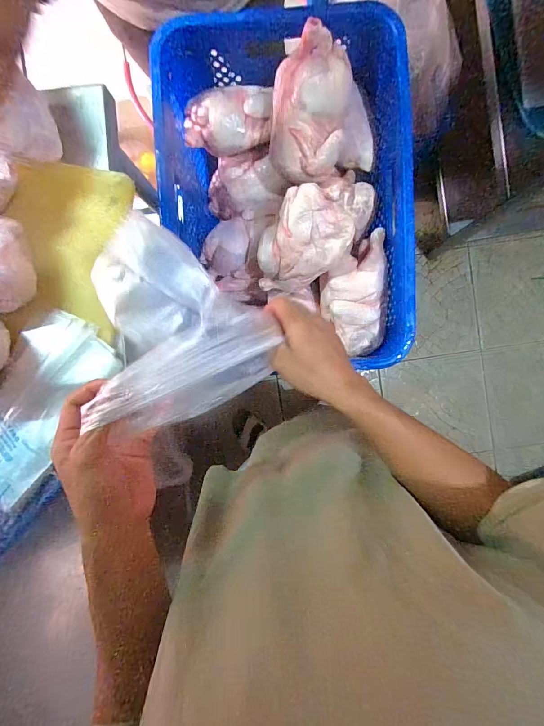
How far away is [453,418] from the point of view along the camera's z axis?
1.326 meters

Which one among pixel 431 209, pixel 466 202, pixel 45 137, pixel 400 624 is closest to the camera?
pixel 400 624

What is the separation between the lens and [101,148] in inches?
20.57

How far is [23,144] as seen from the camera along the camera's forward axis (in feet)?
1.482

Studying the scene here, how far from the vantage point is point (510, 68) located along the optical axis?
86.4 centimetres

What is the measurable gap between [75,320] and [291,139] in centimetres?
40.6

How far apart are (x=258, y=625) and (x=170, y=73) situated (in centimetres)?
70.1

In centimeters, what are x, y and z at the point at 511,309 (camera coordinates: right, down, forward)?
(92.7, -20.8, 136.7)

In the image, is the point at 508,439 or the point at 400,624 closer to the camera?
the point at 400,624

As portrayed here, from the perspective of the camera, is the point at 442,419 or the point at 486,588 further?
the point at 442,419

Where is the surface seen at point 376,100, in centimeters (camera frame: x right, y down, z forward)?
(16.4, -41.2, 55.5)

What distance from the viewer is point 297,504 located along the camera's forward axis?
0.354m

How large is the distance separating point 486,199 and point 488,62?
1.076ft

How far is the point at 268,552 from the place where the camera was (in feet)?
0.984

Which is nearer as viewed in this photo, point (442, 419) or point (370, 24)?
point (370, 24)

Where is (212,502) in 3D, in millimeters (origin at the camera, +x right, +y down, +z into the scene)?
(-84, 198, 500)

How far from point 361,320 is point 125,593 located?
1.534ft

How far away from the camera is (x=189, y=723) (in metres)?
0.195

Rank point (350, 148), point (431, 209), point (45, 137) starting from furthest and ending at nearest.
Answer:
point (431, 209) → point (350, 148) → point (45, 137)

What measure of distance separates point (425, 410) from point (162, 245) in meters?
1.266

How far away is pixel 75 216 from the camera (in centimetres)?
50.8

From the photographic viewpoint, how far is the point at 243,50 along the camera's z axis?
1.911 feet

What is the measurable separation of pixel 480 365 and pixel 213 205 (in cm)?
118.0
